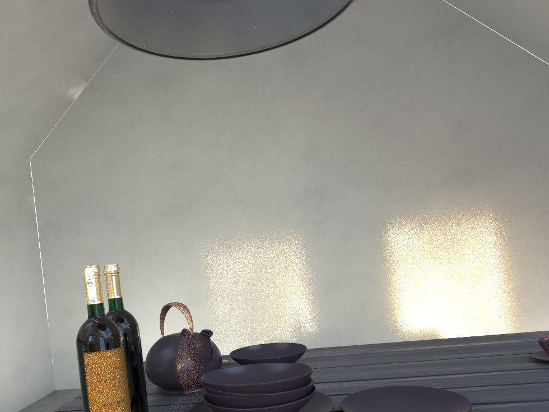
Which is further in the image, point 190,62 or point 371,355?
point 190,62

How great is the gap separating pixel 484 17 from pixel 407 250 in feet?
6.86

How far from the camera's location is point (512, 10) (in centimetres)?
434

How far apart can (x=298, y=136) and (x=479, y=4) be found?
5.94 ft

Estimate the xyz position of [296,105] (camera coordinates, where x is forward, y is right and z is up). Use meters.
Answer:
(4.72, 0.20, 0.92)

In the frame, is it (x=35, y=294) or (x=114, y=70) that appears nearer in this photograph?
(x=35, y=294)

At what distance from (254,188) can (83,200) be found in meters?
1.72

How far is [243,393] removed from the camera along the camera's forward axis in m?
0.86

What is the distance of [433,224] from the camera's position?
4564mm

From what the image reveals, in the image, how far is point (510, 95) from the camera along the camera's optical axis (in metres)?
4.64

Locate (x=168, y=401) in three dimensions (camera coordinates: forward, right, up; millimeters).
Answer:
(1145, -263, -479)

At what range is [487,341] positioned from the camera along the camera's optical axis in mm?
1555

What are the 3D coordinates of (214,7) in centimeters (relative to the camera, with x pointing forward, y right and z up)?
(96, -11, 38)

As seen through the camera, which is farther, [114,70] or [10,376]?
[114,70]

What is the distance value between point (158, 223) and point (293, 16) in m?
3.93

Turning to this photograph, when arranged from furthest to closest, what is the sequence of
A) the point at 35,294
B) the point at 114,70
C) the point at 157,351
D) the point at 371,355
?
the point at 114,70 > the point at 35,294 > the point at 371,355 > the point at 157,351

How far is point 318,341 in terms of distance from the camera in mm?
4510

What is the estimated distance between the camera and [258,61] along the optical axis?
477 centimetres

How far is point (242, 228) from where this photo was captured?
464 centimetres

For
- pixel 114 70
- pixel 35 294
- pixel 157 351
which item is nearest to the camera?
pixel 157 351

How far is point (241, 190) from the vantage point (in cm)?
467

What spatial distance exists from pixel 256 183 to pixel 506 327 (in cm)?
252

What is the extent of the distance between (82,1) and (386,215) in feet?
10.4
